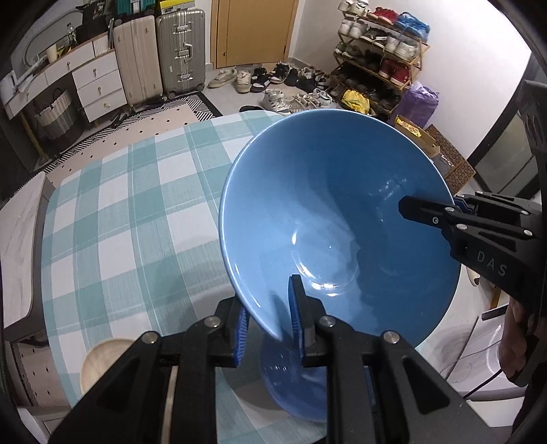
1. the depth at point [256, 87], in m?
Roughly 1.386 meters.
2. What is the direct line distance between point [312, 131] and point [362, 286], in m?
Roughly 0.137 meters.
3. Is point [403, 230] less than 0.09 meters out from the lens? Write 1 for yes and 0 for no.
0
